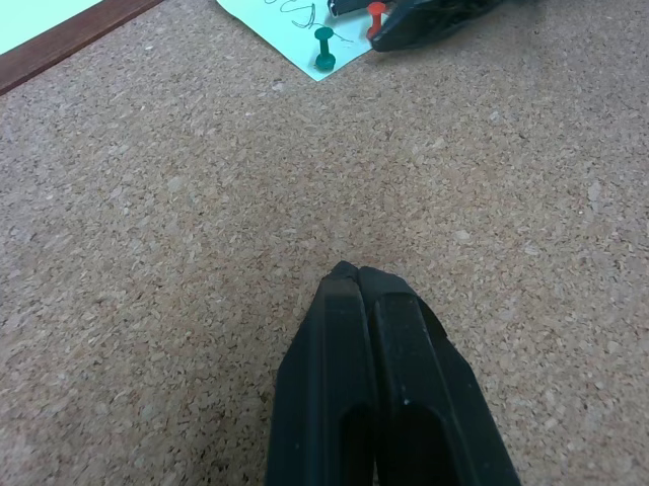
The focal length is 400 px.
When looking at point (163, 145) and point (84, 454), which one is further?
point (163, 145)

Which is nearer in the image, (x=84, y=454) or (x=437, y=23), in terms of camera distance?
(x=84, y=454)

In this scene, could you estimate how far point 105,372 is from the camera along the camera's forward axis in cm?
9.8

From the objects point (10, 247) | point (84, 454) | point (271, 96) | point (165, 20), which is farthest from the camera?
point (165, 20)

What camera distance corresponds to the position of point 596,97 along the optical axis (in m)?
0.15

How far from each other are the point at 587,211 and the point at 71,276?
0.504ft

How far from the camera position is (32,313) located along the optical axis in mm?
106

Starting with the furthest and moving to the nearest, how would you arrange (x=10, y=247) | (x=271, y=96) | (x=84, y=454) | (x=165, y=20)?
(x=165, y=20)
(x=271, y=96)
(x=10, y=247)
(x=84, y=454)

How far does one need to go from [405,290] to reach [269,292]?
0.129ft

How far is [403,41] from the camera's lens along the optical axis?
152 millimetres

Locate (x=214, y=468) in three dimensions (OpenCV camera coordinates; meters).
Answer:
(-0.024, 0.050, 0.088)

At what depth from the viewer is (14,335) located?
0.10 meters

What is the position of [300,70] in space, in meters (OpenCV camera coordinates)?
(-0.009, -0.068, 0.155)

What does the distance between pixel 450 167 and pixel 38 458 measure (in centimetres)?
13.5

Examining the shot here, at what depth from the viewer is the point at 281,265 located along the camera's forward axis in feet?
0.37

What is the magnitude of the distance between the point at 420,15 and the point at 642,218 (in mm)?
102

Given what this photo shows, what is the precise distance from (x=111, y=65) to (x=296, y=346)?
0.483 ft

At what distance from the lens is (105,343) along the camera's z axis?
10.2 centimetres

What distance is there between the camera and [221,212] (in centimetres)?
12.1

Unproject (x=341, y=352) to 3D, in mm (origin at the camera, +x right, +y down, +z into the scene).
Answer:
(3, 17, 62)

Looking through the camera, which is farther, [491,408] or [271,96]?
[271,96]

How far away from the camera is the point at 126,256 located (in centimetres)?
11.4

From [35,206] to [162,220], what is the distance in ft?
0.14
